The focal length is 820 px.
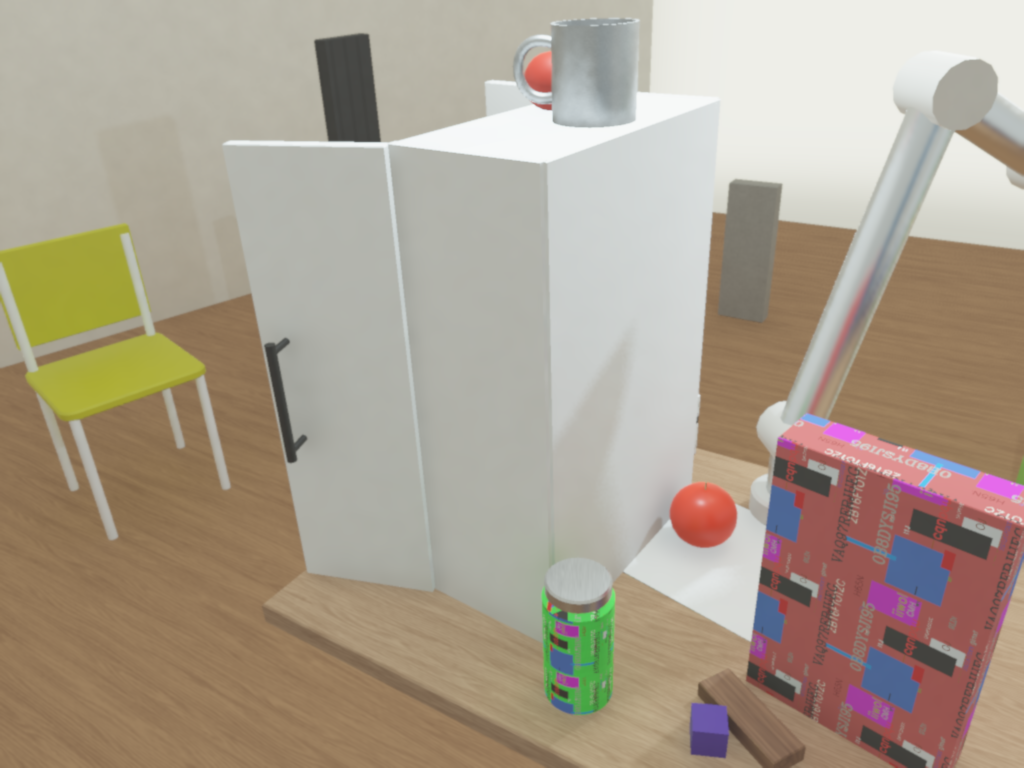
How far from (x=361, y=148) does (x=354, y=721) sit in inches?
62.42

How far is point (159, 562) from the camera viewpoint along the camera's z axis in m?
2.465

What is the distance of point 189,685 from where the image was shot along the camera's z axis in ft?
6.685

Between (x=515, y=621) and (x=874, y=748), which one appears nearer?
(x=874, y=748)

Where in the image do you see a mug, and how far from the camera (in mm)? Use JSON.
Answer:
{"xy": [587, 72], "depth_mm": 722}

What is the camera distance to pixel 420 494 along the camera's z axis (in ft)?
2.884

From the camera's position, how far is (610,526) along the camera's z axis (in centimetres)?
90.2

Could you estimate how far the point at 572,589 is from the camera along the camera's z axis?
73.3 centimetres

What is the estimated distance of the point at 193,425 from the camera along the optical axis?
3.194 meters

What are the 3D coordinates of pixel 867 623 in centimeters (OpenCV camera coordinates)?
(29.9, 20.2, 68.8)

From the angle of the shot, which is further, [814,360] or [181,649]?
[181,649]

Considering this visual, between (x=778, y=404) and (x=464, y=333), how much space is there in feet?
1.517

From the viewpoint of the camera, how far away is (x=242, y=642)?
85.04 inches

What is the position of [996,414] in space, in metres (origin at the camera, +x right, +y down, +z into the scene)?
(1.797, 0.113, 3.033)

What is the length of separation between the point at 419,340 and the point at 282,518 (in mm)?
2011

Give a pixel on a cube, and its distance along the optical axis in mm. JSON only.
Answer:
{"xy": [708, 730], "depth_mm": 730}

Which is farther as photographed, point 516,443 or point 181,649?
point 181,649

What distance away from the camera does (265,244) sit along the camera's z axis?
2.572 ft

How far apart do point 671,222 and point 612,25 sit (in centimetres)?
20.8
